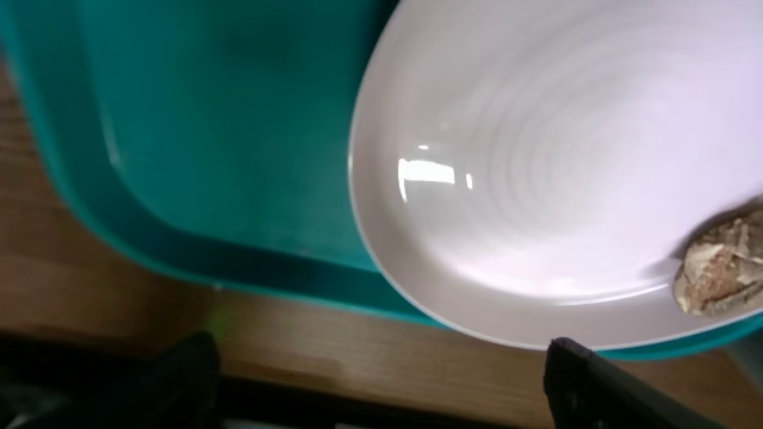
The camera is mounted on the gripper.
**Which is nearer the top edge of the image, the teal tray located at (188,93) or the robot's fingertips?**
The teal tray located at (188,93)

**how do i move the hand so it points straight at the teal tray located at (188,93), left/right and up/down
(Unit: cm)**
Left by 6.8 cm and up by 5.1 cm

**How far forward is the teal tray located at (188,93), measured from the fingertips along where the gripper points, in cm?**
7.1 cm

